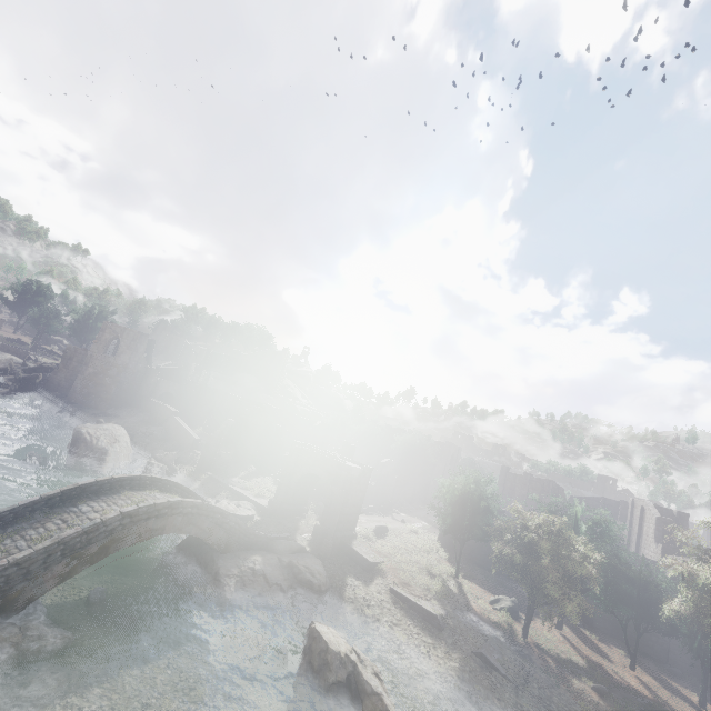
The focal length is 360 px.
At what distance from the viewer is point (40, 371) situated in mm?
51500

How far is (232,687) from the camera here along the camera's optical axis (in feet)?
47.9

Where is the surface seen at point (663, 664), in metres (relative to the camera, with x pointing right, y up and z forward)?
(24.85, -24.94, 28.66)

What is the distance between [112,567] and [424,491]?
6503cm

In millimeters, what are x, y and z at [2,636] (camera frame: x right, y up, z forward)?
(-11635, -9253, 11727)

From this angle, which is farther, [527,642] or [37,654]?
[527,642]

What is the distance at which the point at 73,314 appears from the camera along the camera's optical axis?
70625 millimetres

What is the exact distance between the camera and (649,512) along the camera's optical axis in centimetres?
4175

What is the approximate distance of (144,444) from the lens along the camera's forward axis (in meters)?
39.8

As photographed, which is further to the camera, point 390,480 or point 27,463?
point 390,480

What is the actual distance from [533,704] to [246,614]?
51.3 ft

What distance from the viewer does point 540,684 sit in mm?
19719

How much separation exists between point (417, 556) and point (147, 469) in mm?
26676

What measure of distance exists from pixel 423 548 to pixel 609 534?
620 inches

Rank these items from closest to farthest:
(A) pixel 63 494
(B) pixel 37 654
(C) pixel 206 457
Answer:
(B) pixel 37 654, (A) pixel 63 494, (C) pixel 206 457

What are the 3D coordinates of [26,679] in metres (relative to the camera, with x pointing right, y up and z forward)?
(-10.71, -10.53, 11.56)

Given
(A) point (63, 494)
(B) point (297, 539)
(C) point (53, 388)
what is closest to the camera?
(A) point (63, 494)

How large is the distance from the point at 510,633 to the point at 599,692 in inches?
196

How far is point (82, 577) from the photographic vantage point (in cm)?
1775

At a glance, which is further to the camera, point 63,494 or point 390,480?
point 390,480

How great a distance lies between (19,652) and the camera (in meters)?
12.0

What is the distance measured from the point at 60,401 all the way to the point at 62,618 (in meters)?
41.0

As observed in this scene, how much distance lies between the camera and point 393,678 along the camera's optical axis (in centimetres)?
1795
